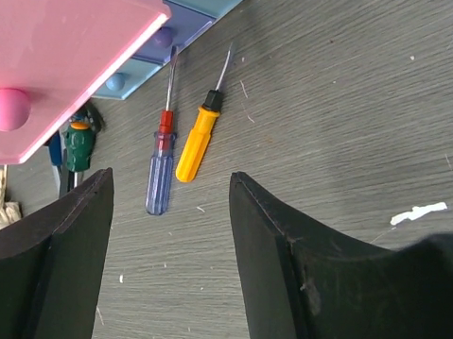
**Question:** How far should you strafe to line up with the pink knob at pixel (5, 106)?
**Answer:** It's 66 mm left.

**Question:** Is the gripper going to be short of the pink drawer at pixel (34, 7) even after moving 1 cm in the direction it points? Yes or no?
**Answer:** Yes.

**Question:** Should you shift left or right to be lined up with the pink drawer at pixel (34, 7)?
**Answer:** Hmm, left.

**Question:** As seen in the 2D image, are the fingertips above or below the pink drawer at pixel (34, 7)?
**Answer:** In the 2D image, the fingertips are below the pink drawer at pixel (34, 7).

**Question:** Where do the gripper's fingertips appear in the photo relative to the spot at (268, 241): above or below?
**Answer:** The gripper's fingertips appear above the spot at (268, 241) in the photo.

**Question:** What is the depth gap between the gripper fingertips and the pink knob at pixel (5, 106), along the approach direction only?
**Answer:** About 22 mm.

